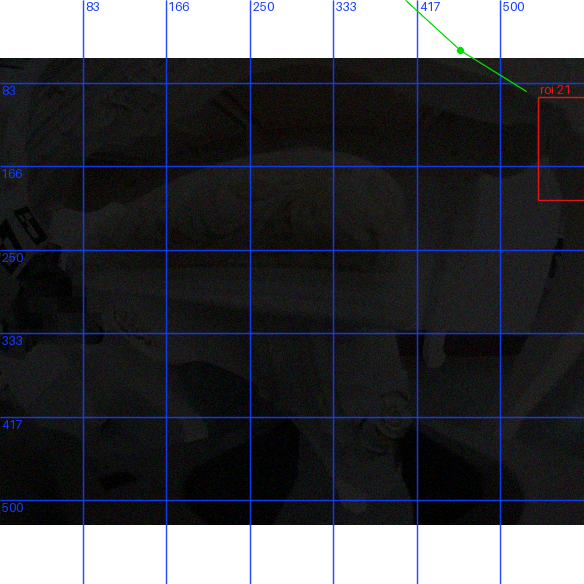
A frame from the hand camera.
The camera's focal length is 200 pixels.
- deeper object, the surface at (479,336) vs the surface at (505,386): the surface at (479,336)
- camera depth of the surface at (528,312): 40.3 centimetres
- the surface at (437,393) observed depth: 41.2 centimetres
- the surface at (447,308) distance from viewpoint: 42.8 centimetres
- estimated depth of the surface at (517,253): 37.3 centimetres
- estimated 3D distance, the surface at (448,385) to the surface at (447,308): 23.9 centimetres
